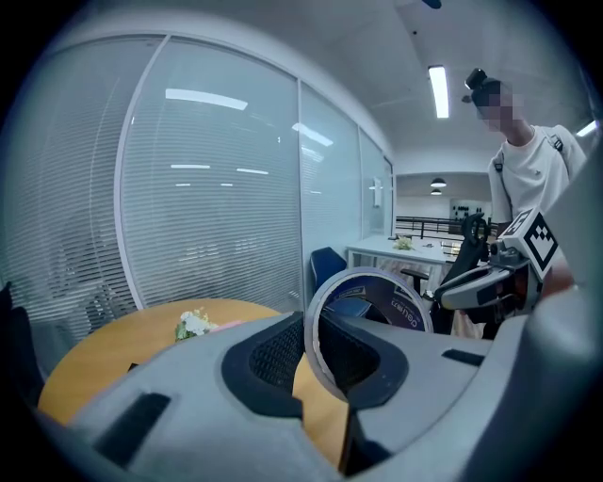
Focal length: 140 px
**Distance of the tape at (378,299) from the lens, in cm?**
11.4 cm, roughly.

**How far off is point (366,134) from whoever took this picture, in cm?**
Point (366,134) sits about 176.7 cm away.

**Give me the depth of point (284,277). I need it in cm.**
About 103.7 cm from the camera.

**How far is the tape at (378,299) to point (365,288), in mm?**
18 mm or so.

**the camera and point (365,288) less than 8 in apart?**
Yes.

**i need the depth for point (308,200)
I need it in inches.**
The depth is 43.4 in.

